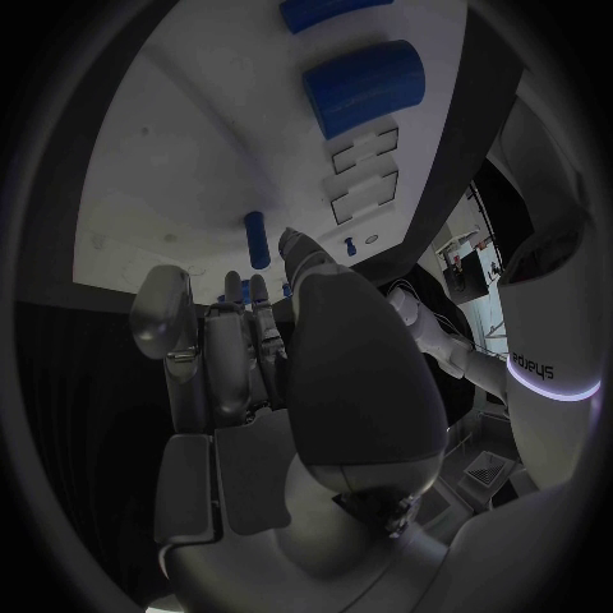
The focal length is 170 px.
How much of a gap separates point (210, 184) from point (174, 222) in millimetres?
41

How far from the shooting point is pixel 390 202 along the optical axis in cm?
18.7

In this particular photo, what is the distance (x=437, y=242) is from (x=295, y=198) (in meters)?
1.797

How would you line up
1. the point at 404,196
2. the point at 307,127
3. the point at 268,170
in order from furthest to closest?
the point at 404,196, the point at 268,170, the point at 307,127

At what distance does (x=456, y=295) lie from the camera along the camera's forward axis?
1361mm

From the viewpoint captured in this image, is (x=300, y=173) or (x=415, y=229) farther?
(x=415, y=229)

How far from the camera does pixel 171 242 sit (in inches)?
4.68

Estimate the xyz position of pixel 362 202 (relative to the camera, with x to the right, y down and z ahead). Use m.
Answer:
(0.059, -0.081, 0.152)

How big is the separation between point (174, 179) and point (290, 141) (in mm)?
79

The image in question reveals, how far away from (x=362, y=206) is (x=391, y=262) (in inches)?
13.80

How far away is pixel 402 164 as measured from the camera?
13.5cm

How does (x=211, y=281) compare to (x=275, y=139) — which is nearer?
(x=275, y=139)

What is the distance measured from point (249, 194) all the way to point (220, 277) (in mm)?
133

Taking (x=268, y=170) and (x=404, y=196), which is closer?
(x=268, y=170)

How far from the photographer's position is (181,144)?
6.4 cm

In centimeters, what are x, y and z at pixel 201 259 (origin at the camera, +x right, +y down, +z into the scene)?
(-10.7, -3.9, 16.2)

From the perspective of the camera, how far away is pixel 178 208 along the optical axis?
0.317 feet

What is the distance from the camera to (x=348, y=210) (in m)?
0.156

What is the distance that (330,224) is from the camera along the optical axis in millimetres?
203

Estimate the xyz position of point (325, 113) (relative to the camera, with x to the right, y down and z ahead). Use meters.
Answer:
(0.011, -0.072, 0.061)

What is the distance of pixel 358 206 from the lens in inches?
6.12

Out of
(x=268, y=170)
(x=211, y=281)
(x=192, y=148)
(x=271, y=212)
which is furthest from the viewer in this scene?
(x=211, y=281)

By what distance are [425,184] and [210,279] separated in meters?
0.310
